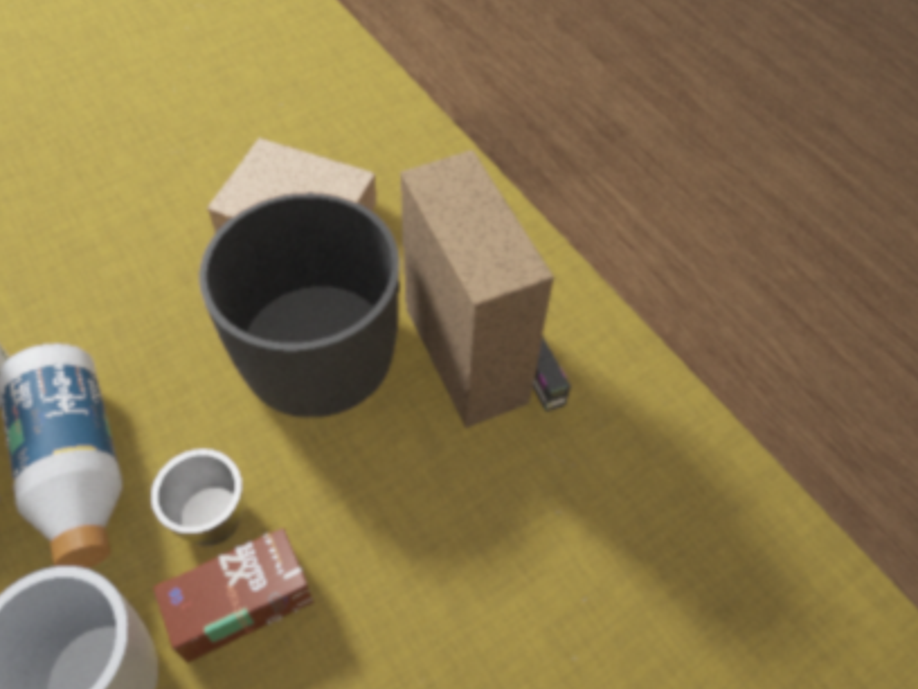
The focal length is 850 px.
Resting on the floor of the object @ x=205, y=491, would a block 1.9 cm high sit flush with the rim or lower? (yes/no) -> Yes
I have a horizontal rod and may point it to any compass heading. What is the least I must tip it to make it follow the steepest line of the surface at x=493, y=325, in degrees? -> 90
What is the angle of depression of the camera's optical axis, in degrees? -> 57
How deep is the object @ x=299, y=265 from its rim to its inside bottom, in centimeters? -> 9.0
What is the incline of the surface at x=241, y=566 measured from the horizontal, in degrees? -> 0
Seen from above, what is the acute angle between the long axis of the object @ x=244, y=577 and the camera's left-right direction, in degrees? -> 27
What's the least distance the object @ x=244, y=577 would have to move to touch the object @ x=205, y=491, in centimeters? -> 1.5
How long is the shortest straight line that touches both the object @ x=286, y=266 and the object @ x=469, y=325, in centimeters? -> 1.0
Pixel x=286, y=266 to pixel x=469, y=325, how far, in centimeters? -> 18.2
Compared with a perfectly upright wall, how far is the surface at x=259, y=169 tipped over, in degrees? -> 90
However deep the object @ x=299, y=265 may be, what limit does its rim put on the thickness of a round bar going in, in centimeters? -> 11.2
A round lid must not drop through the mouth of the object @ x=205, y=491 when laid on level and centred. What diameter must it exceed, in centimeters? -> 4.6
